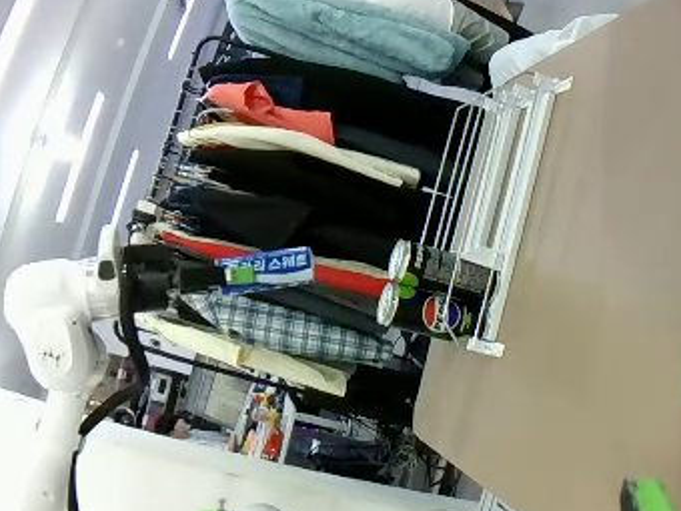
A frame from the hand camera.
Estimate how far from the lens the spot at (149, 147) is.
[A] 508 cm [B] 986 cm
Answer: A
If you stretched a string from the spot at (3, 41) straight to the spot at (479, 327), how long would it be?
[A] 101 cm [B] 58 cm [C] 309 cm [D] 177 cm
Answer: C
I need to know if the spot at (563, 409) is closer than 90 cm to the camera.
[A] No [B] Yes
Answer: B
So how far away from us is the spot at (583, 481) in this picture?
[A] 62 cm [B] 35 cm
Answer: A
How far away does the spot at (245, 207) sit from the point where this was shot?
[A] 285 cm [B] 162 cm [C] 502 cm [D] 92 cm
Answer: B
